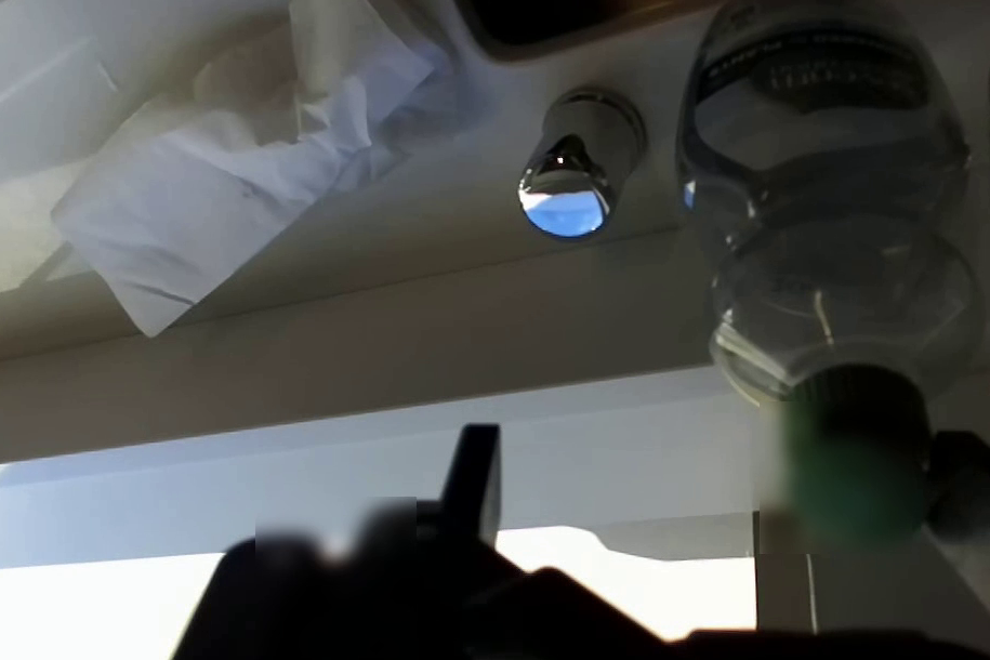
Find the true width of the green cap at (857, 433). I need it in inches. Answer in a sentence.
For the green cap at (857, 433), the width is 1.0in.
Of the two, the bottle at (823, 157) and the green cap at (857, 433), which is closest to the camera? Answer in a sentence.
Of the bottle at (823, 157) and the green cap at (857, 433), the shallower in depth is the green cap.
